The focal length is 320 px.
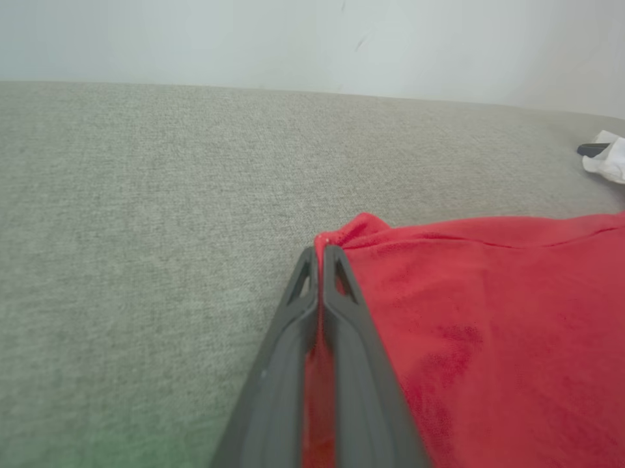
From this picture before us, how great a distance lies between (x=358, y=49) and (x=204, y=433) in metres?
0.456

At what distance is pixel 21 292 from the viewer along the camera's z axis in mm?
97

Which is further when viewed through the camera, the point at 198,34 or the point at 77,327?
the point at 198,34

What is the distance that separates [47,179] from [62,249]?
44 millimetres

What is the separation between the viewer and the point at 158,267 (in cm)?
11.2

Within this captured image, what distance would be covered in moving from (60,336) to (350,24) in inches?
17.14

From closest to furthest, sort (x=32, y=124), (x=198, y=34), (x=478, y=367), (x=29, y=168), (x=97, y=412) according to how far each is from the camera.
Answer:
(x=97, y=412)
(x=478, y=367)
(x=29, y=168)
(x=32, y=124)
(x=198, y=34)

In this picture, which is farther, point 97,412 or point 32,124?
point 32,124

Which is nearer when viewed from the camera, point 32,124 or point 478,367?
point 478,367

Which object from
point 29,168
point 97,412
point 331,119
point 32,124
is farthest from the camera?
point 331,119

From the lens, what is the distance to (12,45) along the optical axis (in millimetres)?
306

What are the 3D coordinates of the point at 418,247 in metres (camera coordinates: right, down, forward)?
(0.045, 0.006, 0.132)

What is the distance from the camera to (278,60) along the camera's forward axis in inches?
15.59

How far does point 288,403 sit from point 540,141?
325mm

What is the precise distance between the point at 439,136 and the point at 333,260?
0.190 meters

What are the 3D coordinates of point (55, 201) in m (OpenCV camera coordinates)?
(-0.103, -0.013, 0.125)

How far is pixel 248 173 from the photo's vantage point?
160 mm

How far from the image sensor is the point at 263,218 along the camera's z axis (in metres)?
0.139

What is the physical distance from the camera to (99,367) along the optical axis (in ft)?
0.285

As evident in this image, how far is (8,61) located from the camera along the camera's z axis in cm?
31.3

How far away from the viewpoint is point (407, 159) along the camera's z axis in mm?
203

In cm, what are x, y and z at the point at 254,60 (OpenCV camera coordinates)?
(-7.0, -21.1, 38.8)

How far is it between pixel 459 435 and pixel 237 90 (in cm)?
24.5
